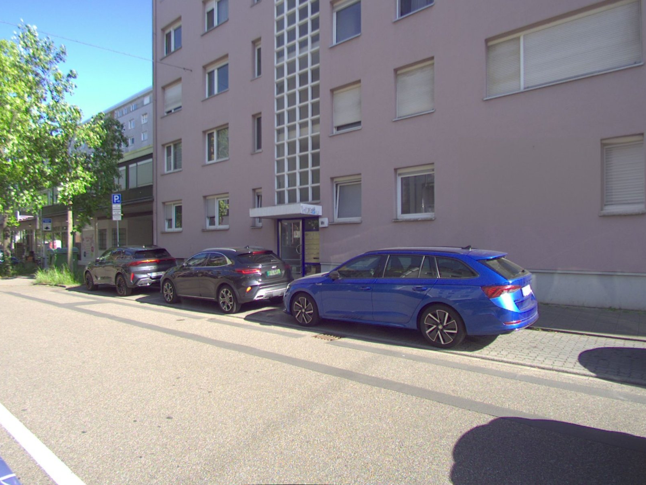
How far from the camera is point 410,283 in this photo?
642 cm

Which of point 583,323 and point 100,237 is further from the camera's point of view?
point 100,237

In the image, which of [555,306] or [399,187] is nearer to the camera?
[555,306]

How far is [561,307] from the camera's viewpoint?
881 cm

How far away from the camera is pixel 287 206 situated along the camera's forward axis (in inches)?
492

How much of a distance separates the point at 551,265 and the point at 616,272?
3.67ft

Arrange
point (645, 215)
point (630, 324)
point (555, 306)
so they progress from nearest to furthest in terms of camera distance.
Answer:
point (630, 324) < point (645, 215) < point (555, 306)

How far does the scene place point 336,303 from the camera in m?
7.29

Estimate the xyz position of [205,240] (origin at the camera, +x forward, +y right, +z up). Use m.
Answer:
(16.91, -5.04, 0.09)

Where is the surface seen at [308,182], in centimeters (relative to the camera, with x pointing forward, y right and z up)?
(1613, -59, 233)

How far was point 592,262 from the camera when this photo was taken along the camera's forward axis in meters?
8.75

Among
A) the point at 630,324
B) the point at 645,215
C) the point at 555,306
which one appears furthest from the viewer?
the point at 555,306

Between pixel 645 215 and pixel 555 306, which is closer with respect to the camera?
pixel 645 215

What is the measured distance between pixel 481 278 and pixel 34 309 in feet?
34.7

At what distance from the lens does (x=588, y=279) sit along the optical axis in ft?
29.0

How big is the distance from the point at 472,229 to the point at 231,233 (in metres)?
9.22

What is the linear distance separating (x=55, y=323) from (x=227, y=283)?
3598mm

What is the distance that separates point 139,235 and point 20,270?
7.87 metres

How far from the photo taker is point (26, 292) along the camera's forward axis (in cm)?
1444

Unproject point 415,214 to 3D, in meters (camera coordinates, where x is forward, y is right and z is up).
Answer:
(11.37, 2.54, 0.77)

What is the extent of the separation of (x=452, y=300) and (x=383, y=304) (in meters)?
1.13

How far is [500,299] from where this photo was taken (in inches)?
229

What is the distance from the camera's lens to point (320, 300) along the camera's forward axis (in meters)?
7.49
